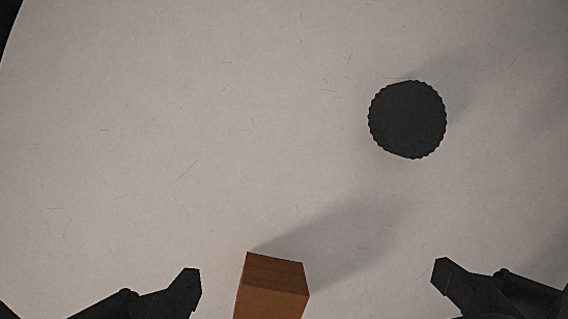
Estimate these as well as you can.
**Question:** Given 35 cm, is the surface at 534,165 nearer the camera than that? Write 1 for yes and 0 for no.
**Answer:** 1

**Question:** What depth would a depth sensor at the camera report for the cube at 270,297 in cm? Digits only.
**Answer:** 13.2

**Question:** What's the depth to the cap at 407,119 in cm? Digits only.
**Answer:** 13.7

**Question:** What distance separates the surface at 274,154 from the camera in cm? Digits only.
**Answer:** 15.7

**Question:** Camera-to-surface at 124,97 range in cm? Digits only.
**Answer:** 14.7

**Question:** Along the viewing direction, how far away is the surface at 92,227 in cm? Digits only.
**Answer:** 15.9

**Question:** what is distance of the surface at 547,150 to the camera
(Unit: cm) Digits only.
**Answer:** 17.0

